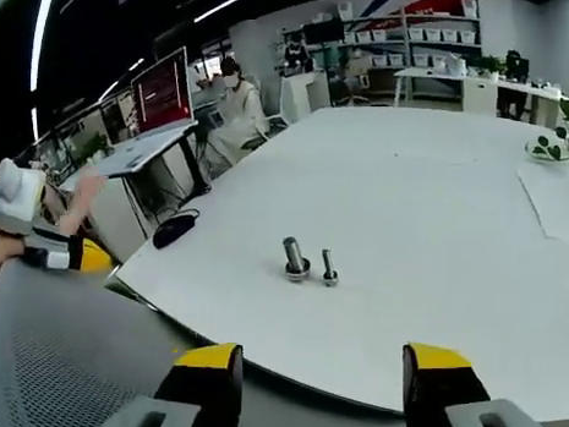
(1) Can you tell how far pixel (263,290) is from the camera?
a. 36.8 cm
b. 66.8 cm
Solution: a.
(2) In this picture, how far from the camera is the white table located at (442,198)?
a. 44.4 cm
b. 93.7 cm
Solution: a.
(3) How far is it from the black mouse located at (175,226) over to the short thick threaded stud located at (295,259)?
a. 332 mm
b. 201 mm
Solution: a.
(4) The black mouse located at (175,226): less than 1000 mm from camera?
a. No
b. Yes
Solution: b.
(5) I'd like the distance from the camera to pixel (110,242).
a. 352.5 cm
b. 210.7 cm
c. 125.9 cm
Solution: b.
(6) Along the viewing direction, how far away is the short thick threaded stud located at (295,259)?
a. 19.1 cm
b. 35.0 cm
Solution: b.
